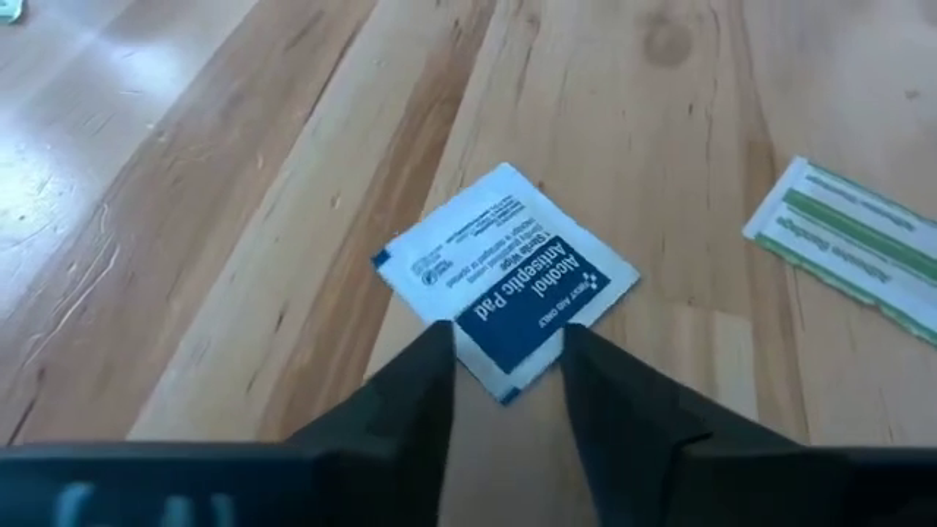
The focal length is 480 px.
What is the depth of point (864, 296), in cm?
9.4
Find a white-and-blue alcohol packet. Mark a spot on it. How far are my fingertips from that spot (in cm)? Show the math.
Where the fingertips would meet: at (515, 350), depth ~ 11.0 cm
White-and-blue alcohol packet: at (495, 268), depth ~ 9.9 cm
Ahead = object depth - fingertip depth = 9.9 - 11.0 = -1.1 cm
Right of the fingertips ~ -0.5 cm
Down from the fingertips ~ -1.9 cm
Total distance = sqrt(ahead**2 + right**2 + down**2) = sqrt((-1.1)**2 + (-0.5)**2 + (-1.9)**2) = 2.3 cm
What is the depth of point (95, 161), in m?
0.11
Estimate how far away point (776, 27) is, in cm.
12.7
